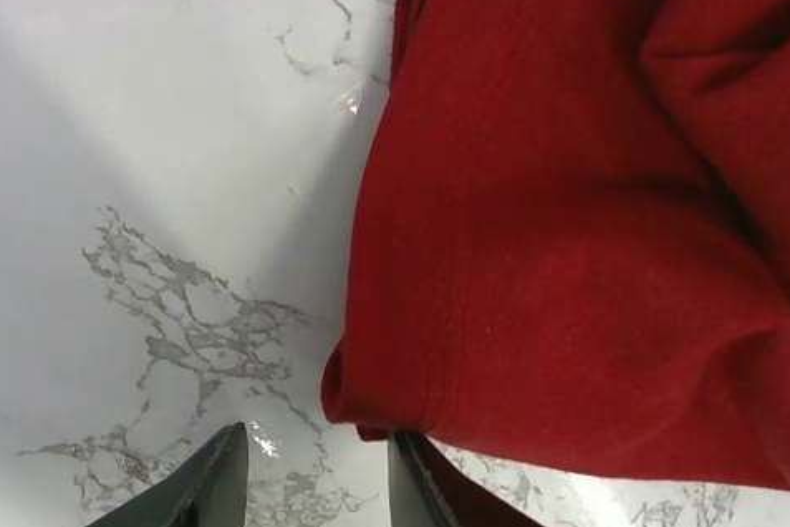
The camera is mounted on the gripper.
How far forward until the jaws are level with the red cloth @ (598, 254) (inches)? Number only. 0.7
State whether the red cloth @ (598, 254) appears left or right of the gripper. right
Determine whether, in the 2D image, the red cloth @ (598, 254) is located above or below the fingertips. above
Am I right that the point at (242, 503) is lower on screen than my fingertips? yes
